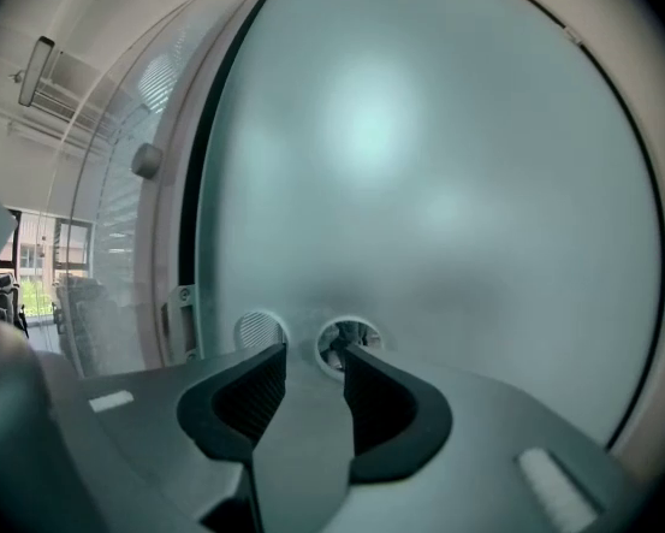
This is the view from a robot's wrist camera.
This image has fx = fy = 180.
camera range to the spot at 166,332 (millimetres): 104
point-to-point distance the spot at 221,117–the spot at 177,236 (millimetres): 120
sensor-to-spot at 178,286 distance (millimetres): 112
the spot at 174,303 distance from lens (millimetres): 110
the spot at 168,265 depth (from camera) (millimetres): 106
